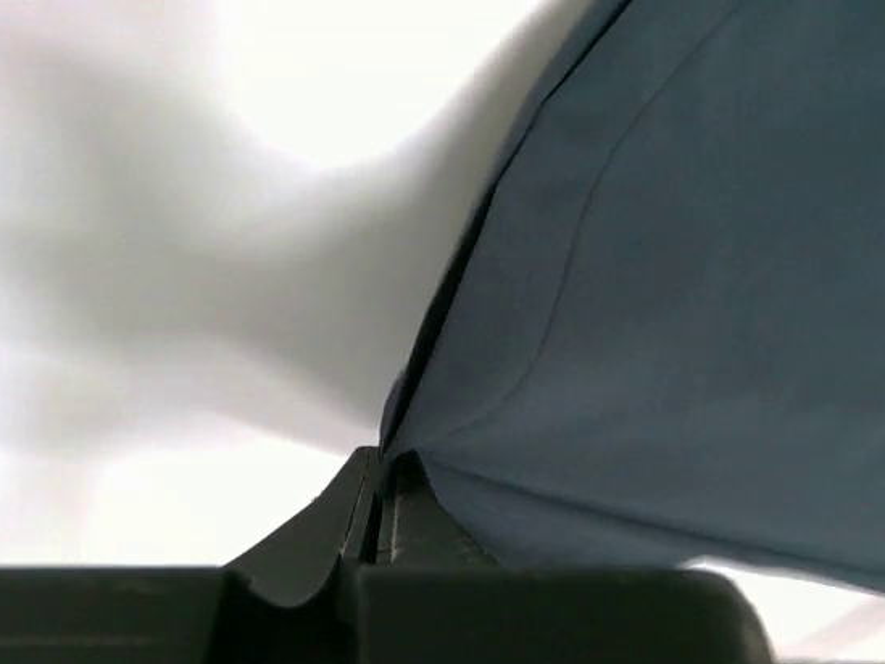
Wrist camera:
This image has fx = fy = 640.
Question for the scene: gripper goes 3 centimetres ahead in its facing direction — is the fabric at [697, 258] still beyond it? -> yes
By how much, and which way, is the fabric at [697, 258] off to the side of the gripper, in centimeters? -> Should be 9.0 centimetres right.
